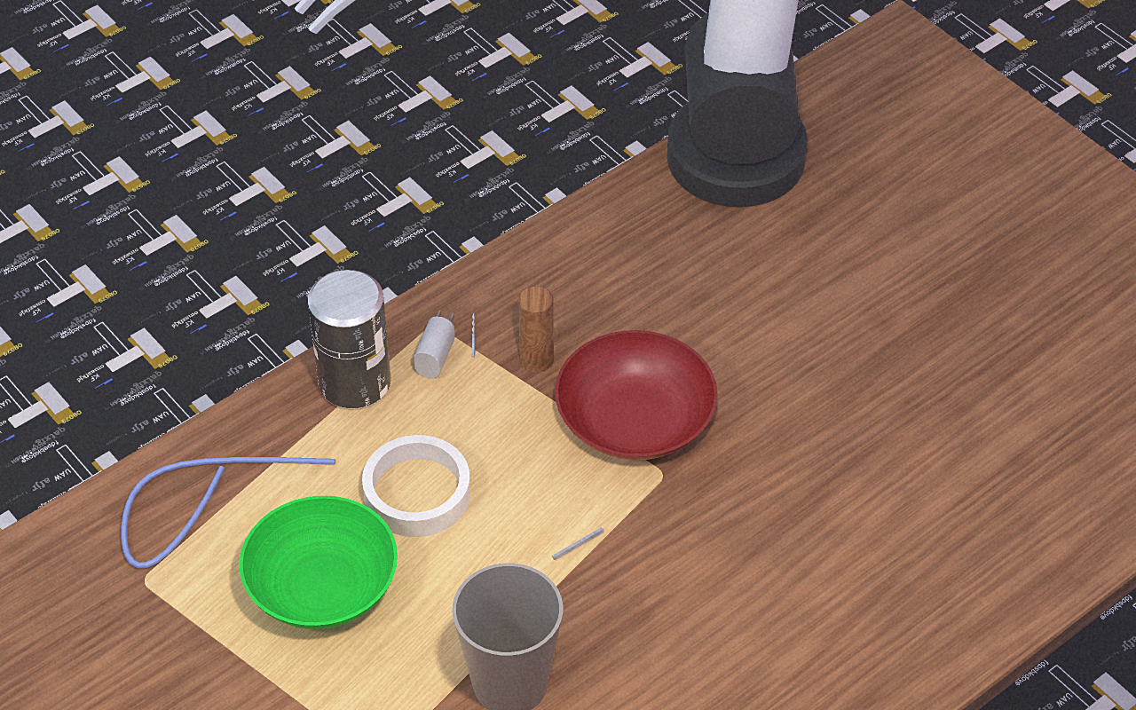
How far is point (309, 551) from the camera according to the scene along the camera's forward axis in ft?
6.626

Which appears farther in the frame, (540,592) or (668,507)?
(668,507)

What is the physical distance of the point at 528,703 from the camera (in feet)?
6.271

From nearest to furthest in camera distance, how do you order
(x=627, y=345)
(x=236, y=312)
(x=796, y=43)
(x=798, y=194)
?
(x=627, y=345)
(x=798, y=194)
(x=236, y=312)
(x=796, y=43)

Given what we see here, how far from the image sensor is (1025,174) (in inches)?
91.28

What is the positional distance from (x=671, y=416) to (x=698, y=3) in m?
1.657

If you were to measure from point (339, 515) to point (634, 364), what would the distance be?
1.026 feet

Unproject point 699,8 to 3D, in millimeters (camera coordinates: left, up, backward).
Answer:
(-204, 538, -3648)

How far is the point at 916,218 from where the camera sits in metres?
2.280

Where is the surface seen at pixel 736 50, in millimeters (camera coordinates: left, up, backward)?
(-155, 281, -2170)

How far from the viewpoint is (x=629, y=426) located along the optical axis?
6.915ft

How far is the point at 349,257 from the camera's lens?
3312 mm

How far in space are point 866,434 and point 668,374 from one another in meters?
0.186

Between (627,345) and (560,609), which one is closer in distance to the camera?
(560,609)

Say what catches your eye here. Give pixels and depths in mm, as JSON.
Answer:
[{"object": "bowl", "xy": [318, 562], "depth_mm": 2013}, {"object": "cylinder", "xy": [536, 328], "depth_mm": 2107}]

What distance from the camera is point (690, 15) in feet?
11.935

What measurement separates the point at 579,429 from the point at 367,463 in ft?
0.626

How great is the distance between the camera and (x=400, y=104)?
351.1cm
